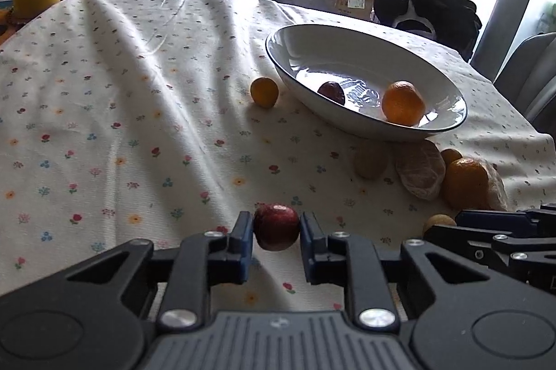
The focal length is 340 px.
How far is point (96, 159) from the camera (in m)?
0.206
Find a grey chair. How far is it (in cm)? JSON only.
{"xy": [550, 72], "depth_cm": 91.1}
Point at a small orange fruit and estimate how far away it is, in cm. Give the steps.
Location: (265, 92)
Edge pixels: (250, 85), (277, 99)
Size in pixels = √((277 − 250)² + (99 − 85)²) = 30 px
Real size ≈ 2.6 cm
Depth = focal length × real size ÷ size in pixels = 340 × 2.6 ÷ 30 = 29.5 cm
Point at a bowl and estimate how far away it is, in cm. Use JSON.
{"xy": [366, 128], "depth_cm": 25.3}
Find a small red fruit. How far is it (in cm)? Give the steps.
Location: (277, 232)
Edge pixels: (276, 203), (276, 251)
Size in pixels = 251 − 203 = 48 px
Real size ≈ 2.0 cm
Depth = focal length × real size ÷ size in pixels = 340 × 2.0 ÷ 48 = 14.2 cm
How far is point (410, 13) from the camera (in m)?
1.194
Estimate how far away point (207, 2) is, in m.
0.496
